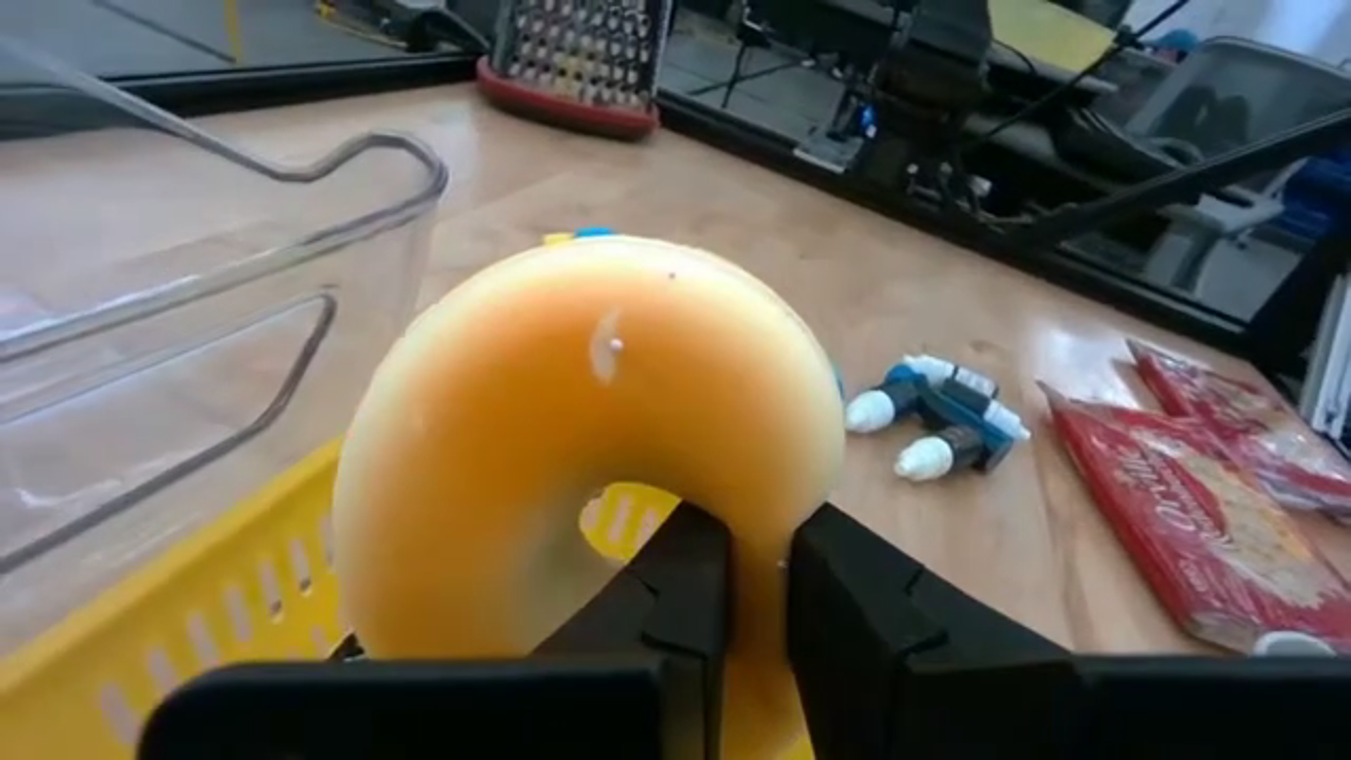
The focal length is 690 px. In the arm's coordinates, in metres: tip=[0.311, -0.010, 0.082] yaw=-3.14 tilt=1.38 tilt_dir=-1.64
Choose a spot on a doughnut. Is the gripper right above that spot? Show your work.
Doughnut: pixel (613, 362)
Where the gripper would land: (744, 506)
Error right in the picture ≈ -0.027 m
Error up in the picture ≈ -0.007 m (measured in the arm's xy plane; from this camera angle, the point appears above the landing spot)
Picture right, in the arm's axes = (cos(yaw), sin(yaw)) = (cos(-3.14), sin(-3.14)) = (-1.000, -0.002)
Picture up, in the arm's axes = (-sin(yaw), cos(yaw)) = (0.002, -1.000)
Move = error right * picture right + error up * picture up = -0.027 * (-1.000, -0.002) + (-0.007) * (0.002, -1.000) = (0.027, 0.007) m
Goal = tip + move = (0.311, -0.010) + (0.027, 0.007) = (0.338, -0.003) m
Length of the move = sqrt(0.027^2 + 0.007^2) = 0.028 m
Lined up (within 0.02 m)? 0.028 >= 0.02, so no
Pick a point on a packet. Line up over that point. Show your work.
Packet: pixel (1246, 581)
Where the gripper would land: (744, 506)
Error right in the picture ≈ 0.249 m
Error up in the picture ≈ 0.109 m (measured in the arm's xy plane; from this camera angle, the point appears below the landing spot)
Picture right, in the arm's axes = (cos(yaw), sin(yaw)) = (cos(-3.14), sin(-3.14)) = (-1.000, -0.002)
Picture up, in the arm's axes = (-sin(yaw), cos(yaw)) = (0.002, -1.000)
Move = error right * picture right + error up * picture up = 0.249 * (-1.000, -0.002) + 0.109 * (0.002, -1.000) = (-0.249, -0.109) m
Goal = tip + move = (0.311, -0.010) + (-0.249, -0.109) = (0.062, -0.119) m
Length of the move = sqrt((-0.249)^2 + (-0.109)^2) = 0.272 m
Lined up already (within 0.02 m)? 0.272 >= 0.02, so no
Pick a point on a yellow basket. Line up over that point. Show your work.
Yellow basket: pixel (233, 600)
Where the gripper would land: (744, 506)
Error right in the picture ≈ -0.079 m
Error up in the picture ≈ 0.001 m
Picture right, in the arm's axes = (cos(yaw), sin(yaw)) = (cos(-3.14), sin(-3.14)) = (-1.000, -0.002)
Picture up, in the arm's axes = (-sin(yaw), cos(yaw)) = (0.002, -1.000)
Move = error right * picture right + error up * picture up = -0.079 * (-1.000, -0.002) + 0.001 * (0.002, -1.000) = (0.079, -0.001) m
Goal = tip + move = (0.311, -0.010) + (0.079, -0.001) = (0.390, -0.011) m
Length of the move = sqrt(0.079^2 + (-0.001)^2) = 0.079 m
Lined up already (within 0.02 m)? 0.079 >= 0.02, so no
